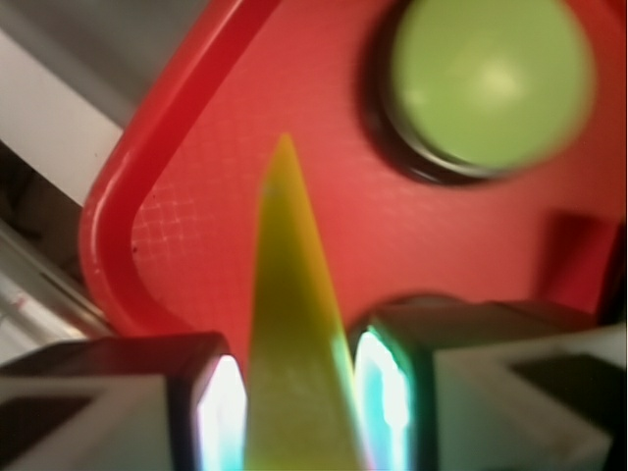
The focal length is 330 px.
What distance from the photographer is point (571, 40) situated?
96 millimetres

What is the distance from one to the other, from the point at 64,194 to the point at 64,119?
3.5 cm

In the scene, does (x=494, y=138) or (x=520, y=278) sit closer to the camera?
(x=494, y=138)

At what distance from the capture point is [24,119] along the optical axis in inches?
5.53

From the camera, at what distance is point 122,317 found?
0.144 metres

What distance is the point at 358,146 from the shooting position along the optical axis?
14.0 centimetres

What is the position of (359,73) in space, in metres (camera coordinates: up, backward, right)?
(0.070, -0.133, 0.026)

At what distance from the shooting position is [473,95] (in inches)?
4.05

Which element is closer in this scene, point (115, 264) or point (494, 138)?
point (494, 138)

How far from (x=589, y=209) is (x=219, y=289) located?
0.590ft

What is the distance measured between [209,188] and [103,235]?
0.166ft

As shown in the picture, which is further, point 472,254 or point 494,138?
point 472,254

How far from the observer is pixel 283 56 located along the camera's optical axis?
13.2 cm

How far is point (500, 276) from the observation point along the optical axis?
15.0 cm

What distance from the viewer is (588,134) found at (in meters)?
0.134

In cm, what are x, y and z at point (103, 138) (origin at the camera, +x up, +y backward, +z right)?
(4.6, -14.2, -8.8)

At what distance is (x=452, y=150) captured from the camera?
0.110 meters

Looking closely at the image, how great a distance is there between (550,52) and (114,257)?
18.8 centimetres

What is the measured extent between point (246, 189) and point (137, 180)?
0.048 m

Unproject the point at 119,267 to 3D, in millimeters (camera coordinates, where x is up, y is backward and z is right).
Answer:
(-13, -147, -83)

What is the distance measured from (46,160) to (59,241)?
3.9 cm
